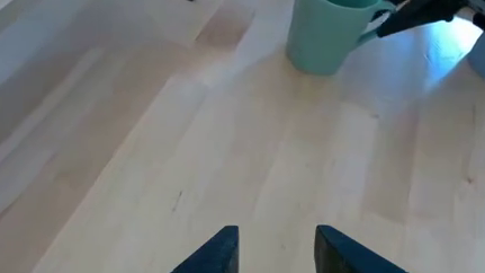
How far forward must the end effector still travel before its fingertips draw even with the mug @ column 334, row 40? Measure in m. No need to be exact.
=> 0.33m
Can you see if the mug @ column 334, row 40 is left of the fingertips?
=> no
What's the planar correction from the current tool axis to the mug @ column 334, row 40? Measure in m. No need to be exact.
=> 0.09m right; 0.06m up
